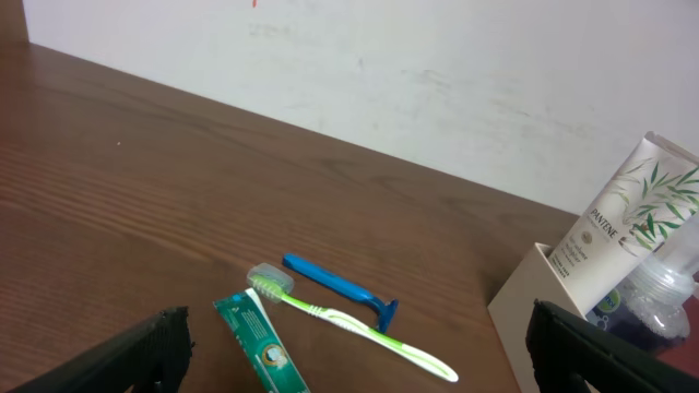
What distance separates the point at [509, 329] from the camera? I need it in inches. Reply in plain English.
Close to 12.8 inches.
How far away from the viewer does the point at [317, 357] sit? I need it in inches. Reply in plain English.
Looks like 10.5 inches.
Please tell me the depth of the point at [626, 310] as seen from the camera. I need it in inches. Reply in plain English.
Its depth is about 10.8 inches.
